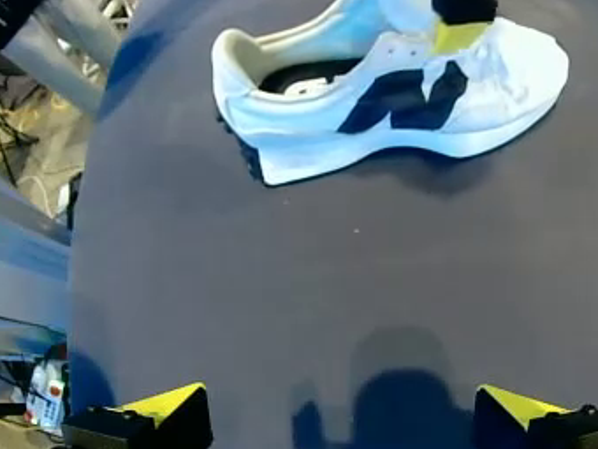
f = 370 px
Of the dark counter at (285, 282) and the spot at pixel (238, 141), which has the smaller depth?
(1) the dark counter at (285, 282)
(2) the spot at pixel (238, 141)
1
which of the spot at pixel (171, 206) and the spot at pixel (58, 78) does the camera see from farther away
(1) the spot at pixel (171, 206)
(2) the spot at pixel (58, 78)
2
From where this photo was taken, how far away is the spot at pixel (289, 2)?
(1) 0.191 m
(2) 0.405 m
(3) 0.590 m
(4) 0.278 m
2
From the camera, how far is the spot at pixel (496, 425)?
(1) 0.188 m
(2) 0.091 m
2
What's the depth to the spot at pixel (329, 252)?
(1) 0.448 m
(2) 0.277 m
2
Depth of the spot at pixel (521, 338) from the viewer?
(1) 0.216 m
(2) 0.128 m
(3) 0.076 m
1
